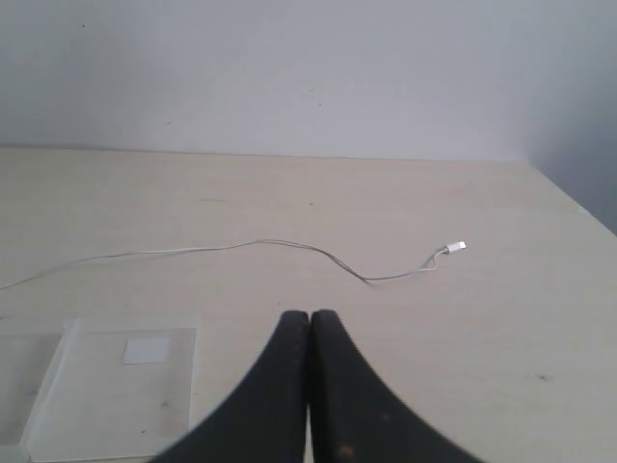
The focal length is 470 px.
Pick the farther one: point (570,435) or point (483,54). Point (483,54) is the farther one.
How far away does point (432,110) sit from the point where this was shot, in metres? Estimated at 0.681 m.
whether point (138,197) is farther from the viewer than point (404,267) yes
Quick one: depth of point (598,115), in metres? I'd estimate 0.700 m.
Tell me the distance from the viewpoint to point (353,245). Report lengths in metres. Estimated at 0.514 m.
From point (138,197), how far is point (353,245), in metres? About 0.266 m apart.
